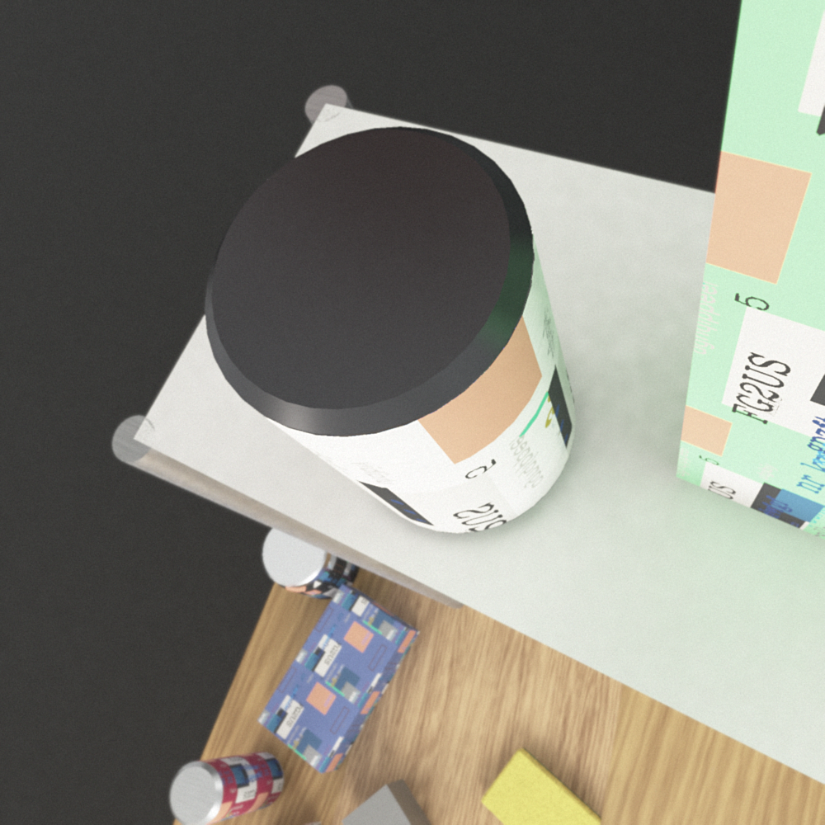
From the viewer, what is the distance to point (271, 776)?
760 millimetres

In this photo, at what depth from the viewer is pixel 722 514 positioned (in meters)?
0.227

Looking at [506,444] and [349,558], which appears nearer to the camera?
[506,444]

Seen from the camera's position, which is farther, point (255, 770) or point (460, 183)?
point (255, 770)

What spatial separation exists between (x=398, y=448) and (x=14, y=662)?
6.026 feet

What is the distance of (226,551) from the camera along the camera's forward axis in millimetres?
1630

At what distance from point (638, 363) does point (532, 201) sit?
0.075m

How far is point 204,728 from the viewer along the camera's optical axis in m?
1.514

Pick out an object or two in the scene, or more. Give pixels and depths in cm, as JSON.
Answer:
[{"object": "jar", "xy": [305, 567], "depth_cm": 75.8}]

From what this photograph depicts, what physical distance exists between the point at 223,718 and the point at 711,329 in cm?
81.5

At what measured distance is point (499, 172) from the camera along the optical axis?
0.161m

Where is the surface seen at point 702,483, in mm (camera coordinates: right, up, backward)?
(86, -21, -226)

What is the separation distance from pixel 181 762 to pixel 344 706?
0.936 m

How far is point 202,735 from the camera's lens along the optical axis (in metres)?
1.510

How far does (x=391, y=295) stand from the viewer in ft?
0.507

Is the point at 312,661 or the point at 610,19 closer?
the point at 312,661

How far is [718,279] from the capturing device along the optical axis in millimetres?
120

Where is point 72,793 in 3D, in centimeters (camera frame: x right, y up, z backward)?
(-68.7, -76.8, -154.5)
